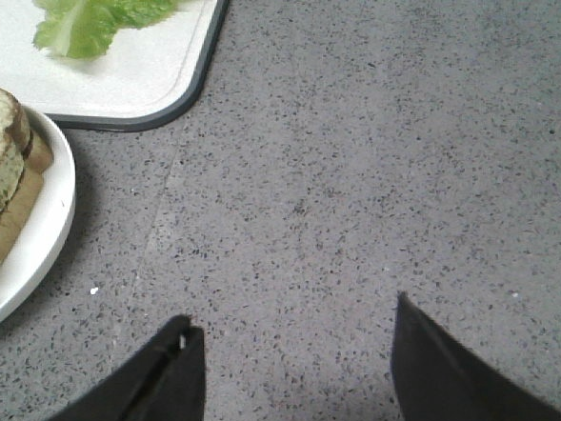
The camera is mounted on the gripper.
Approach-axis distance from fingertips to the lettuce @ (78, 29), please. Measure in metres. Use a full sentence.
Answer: Measured along the approach axis, the fingertips are short of the lettuce @ (78, 29) by 0.259 m.
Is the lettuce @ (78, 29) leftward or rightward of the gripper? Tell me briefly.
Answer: Measured against the claw, the lettuce @ (78, 29) lies left.
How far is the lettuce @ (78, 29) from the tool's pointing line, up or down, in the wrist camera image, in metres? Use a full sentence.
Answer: Seen from the wrist camera, the lettuce @ (78, 29) sits off the gripper axis vertically, at 0.078 m up.
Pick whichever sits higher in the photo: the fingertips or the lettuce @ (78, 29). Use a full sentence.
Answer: In the photo, the lettuce @ (78, 29) appears higher than the fingertips.
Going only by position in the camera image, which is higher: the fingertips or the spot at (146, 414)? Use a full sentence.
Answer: The fingertips are higher in the camera image.
